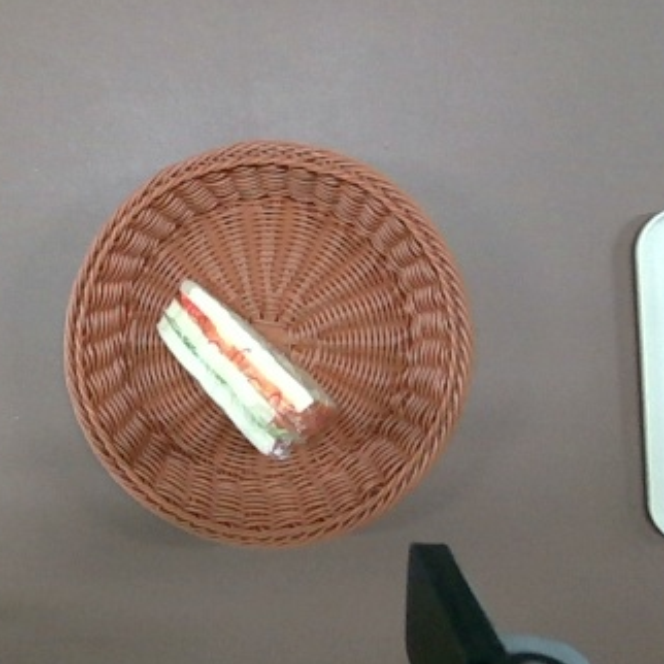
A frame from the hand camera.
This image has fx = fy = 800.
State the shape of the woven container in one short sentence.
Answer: The woven container is round.
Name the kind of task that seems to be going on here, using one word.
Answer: Picking
Along the gripper's forward direction, how far do the fingertips have left to the small triangular white-bread sandwich @ <240, 363>? In cm, please. Tell me briefly.
Answer: The small triangular white-bread sandwich @ <240, 363>: 37 cm.
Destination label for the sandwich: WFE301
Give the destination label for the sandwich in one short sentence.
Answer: The destination label for the sandwich is WFE301.
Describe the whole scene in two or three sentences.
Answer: A round brown wicker basket sits on a plain grey-brown surface with a wrapped sandwich lying inside it. Part of a pale, rounded-corner object shows at the right edge. A dark gripper part pokes in from the bottom of the view.
